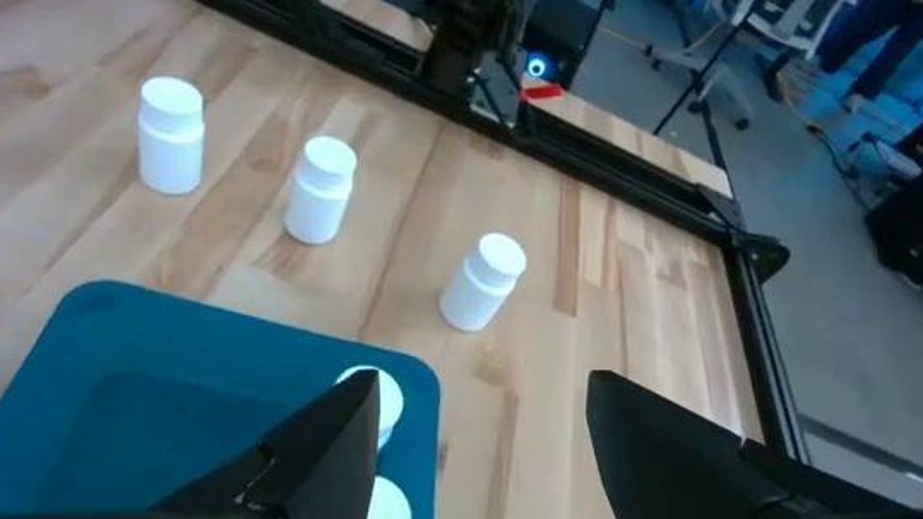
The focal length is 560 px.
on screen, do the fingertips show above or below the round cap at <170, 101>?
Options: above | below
below
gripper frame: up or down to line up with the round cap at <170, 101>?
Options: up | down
up
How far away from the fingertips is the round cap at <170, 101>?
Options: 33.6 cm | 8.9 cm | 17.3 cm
33.6 cm
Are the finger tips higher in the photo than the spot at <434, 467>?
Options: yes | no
yes
